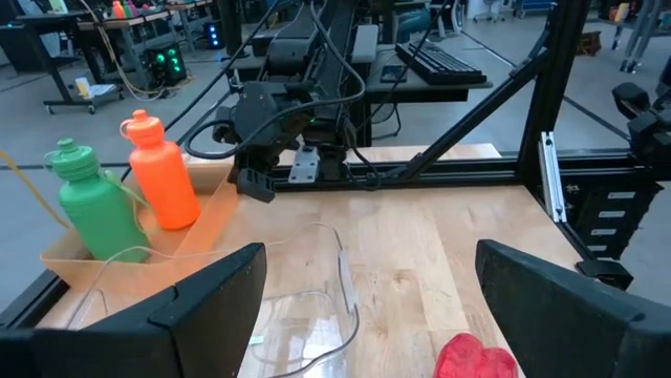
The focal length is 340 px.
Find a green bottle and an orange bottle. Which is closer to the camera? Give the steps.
Green bottle: at (93, 205), depth: about 42.7 cm
Orange bottle: at (163, 172), depth: about 51.4 cm
Depths: 42.7 < 51.4
Closer: green bottle
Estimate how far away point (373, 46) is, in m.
1.027
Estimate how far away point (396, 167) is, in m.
0.652
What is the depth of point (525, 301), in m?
0.082
